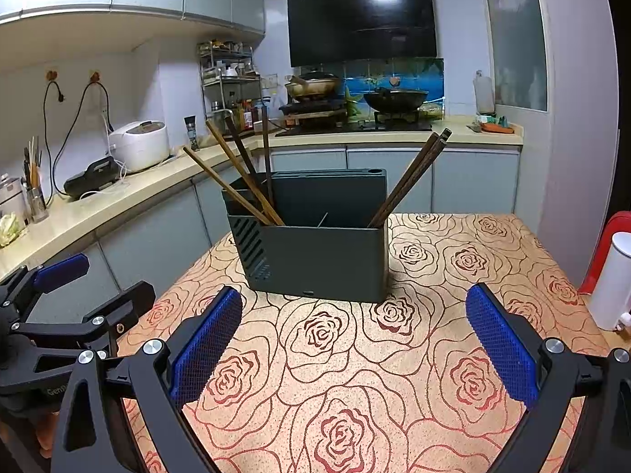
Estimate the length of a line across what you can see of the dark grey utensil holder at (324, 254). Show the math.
True size ≈ 17.1 cm
Opposite edges: (304, 171), (307, 296)
Apparent size = √((307 - 304)² + (296 - 171)²) = 125 px
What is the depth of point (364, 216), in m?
0.356
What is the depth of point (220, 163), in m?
1.003
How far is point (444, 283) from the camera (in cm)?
38.3
